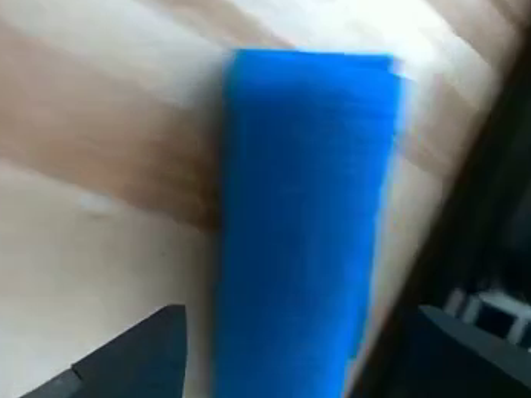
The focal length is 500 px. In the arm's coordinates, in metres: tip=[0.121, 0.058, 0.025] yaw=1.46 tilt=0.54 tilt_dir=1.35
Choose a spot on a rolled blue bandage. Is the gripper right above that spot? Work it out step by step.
Rolled blue bandage: pixel (303, 254)
Going straight down, the gripper lands at: (281, 308)
Error right in the image ≈ 0.005 m
Error up in the image ≈ 0.013 m
Image right, in the arm's axes = (cos(yaw), sin(yaw)) = (cos(1.46), sin(1.46)) = (0.111, 0.994)
Image up, in the arm's axes = (-sin(yaw), cos(yaw)) = (-0.994, 0.111)
Move = error right · image right + error up · image up = 0.005 · (0.111, 0.994) + 0.013 · (-0.994, 0.111) = (-0.012, 0.006) m
Target = tip + move = (0.121, 0.058) + (-0.012, 0.006) = (0.109, 0.064) m
Length of the move = √((-0.012)² + 0.006²) = 0.013 m
Lined up (within 0.02 m)? 0.013 < 0.02, so yes
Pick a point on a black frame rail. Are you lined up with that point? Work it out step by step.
Black frame rail: pixel (476, 193)
Going straight down, the gripper lands at: (281, 308)
Error right in the image ≈ 0.098 m
Error up in the image ≈ 0.005 m
Image right, in the arm's axes = (cos(yaw), sin(yaw)) = (cos(1.46), sin(1.46)) = (0.111, 0.994)
Image up, in the arm's axes = (-sin(yaw), cos(yaw)) = (-0.994, 0.111)
Move = error right · image right + error up · image up = 0.098 · (0.111, 0.994) + 0.005 · (-0.994, 0.111) = (0.006, 0.098) m
Target = tip + move = (0.121, 0.058) + (0.006, 0.098) = (0.127, 0.156) m
Length of the move = √(0.006² + 0.098²) = 0.098 m
Lined up (within 0.02 m)? 0.098 ≥ 0.02, so no
